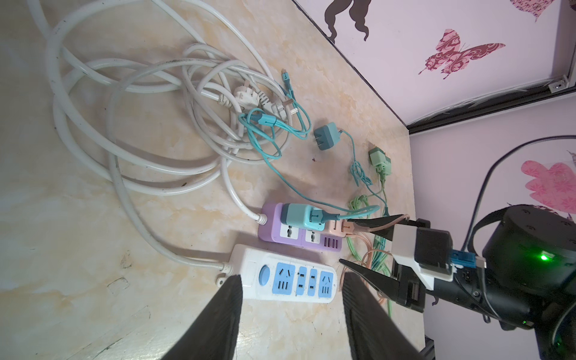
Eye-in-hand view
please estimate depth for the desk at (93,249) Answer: about 0.169 meters
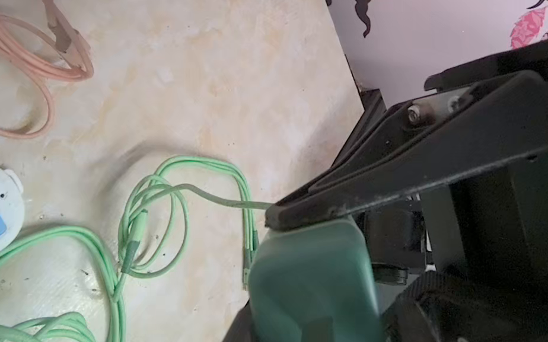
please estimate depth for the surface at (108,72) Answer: about 0.330 meters
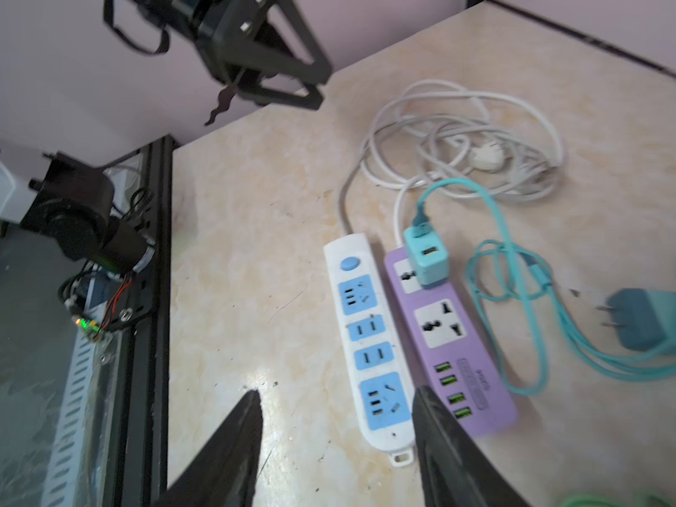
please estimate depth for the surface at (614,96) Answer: about 0.364 meters
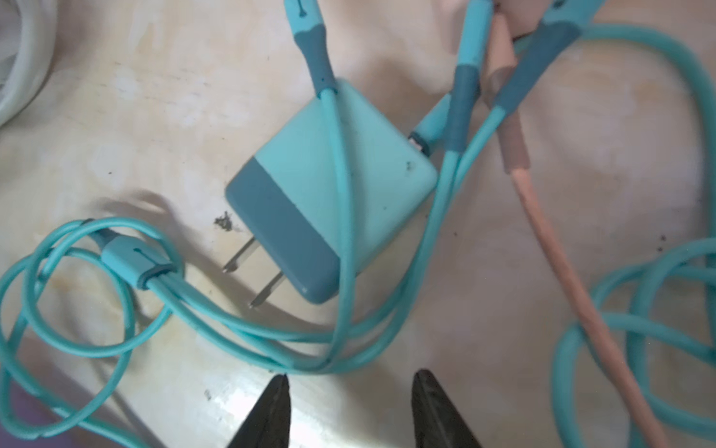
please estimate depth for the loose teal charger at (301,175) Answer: about 0.085 meters
